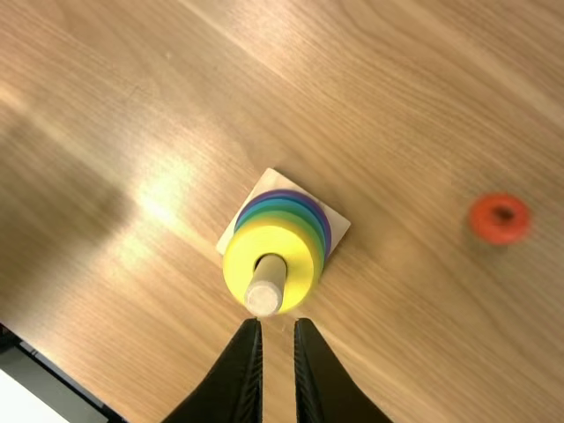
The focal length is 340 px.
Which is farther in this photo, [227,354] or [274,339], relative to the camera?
[274,339]

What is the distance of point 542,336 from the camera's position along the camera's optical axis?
30.2cm

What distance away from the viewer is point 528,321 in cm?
30.1

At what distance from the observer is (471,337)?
304 millimetres

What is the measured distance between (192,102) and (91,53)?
0.103 meters

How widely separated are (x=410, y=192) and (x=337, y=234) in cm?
7.7

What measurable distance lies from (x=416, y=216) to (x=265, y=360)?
189mm

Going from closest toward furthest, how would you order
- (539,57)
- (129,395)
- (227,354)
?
(227,354)
(539,57)
(129,395)

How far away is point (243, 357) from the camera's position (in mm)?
70

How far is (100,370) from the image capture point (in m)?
0.322

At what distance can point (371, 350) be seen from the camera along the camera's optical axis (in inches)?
12.17

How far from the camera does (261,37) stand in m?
0.295

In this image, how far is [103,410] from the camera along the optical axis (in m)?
0.357

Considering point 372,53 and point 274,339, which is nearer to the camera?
point 372,53

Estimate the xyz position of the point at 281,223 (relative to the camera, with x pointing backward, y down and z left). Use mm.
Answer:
(-172, 5, -3)

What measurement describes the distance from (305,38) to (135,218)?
0.219m

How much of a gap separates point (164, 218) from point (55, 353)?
6.70 inches

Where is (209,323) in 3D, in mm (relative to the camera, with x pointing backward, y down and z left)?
(-314, 102, 62)

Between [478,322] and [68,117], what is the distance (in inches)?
16.31

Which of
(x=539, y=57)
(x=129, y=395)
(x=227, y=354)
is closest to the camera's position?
(x=227, y=354)

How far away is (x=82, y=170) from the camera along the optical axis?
12.22 inches

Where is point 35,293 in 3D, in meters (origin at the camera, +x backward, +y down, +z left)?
(-0.320, 0.076, 0.228)
